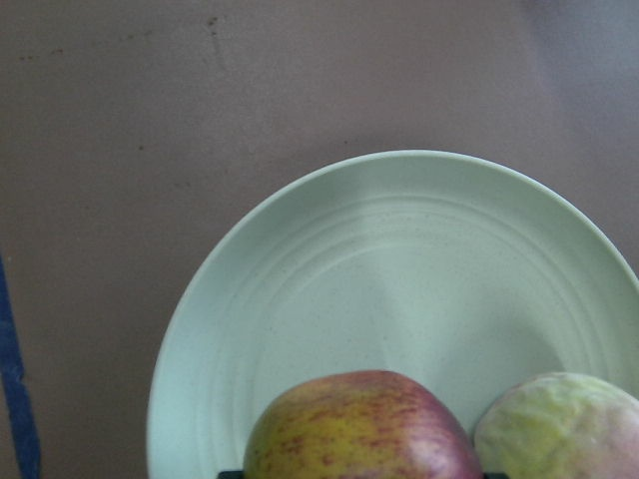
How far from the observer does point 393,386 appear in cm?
15.7

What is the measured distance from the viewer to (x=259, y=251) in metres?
0.203

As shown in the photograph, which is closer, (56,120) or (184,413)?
(184,413)

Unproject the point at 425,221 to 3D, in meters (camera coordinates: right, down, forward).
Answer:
(0.051, -0.008, 0.224)

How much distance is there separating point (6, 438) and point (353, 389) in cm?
16.1

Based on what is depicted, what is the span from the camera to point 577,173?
24.8cm

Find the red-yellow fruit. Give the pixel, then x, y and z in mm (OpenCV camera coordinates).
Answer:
(359, 430), at (11, 57, 135)

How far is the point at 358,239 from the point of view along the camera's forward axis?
8.69 inches

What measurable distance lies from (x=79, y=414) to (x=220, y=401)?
6.5 centimetres

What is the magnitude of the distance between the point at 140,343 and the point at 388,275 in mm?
120

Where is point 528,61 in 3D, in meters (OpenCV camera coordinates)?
(0.115, -0.098, 0.254)

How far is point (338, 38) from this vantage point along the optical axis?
0.244m

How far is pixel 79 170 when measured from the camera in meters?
0.219

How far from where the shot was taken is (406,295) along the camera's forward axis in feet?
0.730

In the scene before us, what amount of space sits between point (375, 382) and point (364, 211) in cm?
8.7

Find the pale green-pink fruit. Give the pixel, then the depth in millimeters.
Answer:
(559, 430), 166 millimeters

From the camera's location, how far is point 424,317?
0.222 metres

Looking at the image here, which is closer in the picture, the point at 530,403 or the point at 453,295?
the point at 530,403

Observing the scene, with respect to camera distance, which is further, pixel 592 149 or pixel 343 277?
pixel 592 149
